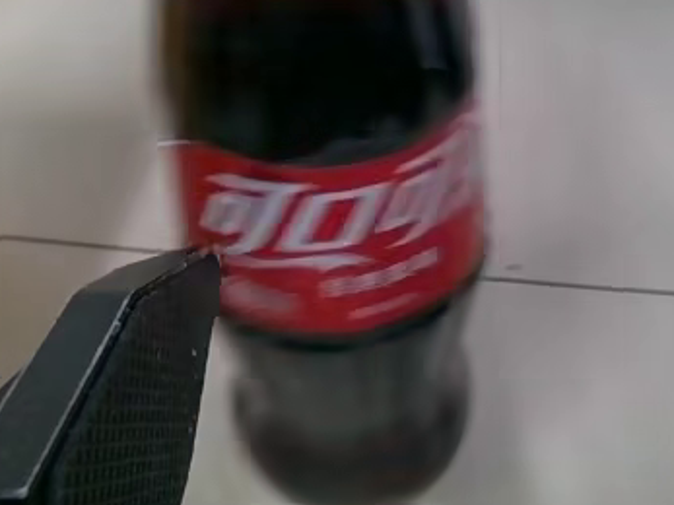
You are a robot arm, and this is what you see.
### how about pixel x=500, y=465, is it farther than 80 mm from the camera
yes

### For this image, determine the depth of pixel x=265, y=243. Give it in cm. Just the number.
11.9

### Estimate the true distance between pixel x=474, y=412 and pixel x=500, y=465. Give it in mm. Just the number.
15

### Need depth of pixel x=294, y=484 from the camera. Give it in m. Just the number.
0.185

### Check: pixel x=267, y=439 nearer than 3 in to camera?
no

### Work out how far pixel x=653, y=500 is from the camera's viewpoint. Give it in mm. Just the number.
185

